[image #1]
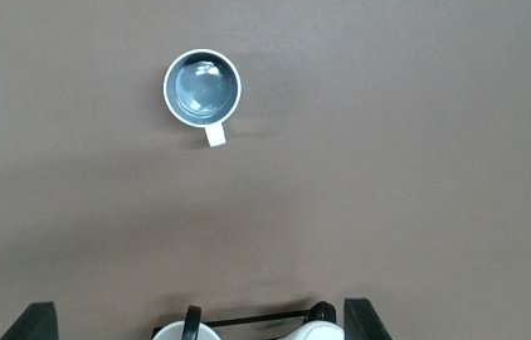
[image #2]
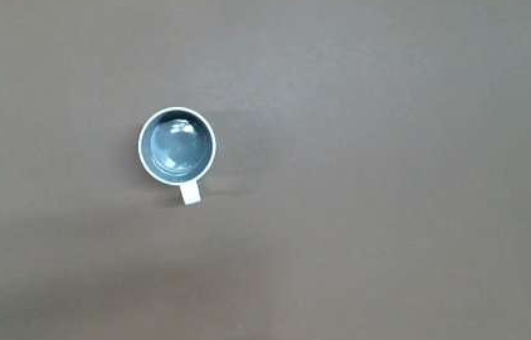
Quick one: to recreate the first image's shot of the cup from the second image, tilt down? yes
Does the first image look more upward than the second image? no
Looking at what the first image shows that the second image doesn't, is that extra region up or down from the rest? down
